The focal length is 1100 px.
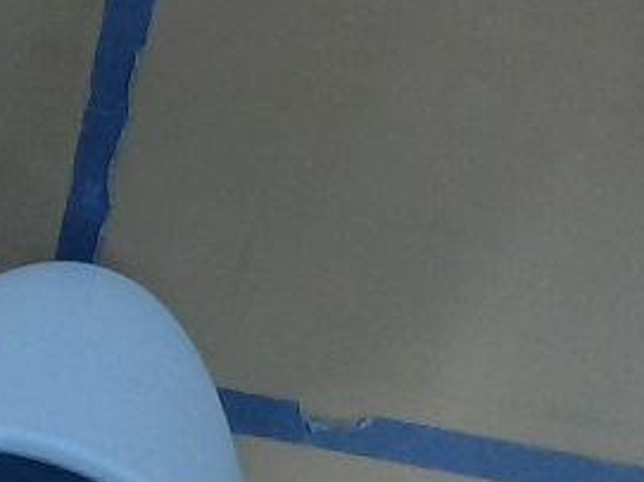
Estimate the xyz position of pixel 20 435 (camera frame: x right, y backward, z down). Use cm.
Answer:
(-3.6, -13.0, 2.4)

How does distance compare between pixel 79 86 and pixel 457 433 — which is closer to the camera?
pixel 79 86

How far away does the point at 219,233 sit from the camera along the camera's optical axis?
0.234m

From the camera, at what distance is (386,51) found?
232 millimetres

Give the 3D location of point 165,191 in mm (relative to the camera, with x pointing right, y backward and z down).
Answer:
(-33, -230, -11)

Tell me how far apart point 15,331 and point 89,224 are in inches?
2.23

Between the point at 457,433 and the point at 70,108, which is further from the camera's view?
the point at 457,433

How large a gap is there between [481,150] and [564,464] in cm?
7.4

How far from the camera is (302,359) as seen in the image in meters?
0.242

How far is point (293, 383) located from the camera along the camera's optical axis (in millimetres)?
243

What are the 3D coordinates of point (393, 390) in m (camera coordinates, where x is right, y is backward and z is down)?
(0.015, -0.247, 0.033)

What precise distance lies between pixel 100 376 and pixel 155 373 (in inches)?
0.87

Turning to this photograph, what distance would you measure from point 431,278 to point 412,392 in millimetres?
26

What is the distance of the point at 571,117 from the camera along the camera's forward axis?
0.791ft

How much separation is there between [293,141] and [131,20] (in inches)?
1.65

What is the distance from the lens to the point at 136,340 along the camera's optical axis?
0.193m

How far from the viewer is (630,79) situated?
0.242 m

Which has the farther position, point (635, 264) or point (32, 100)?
point (635, 264)

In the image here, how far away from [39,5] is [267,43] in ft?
0.155

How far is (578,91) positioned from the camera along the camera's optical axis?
24.0cm

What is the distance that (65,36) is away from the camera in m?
0.221
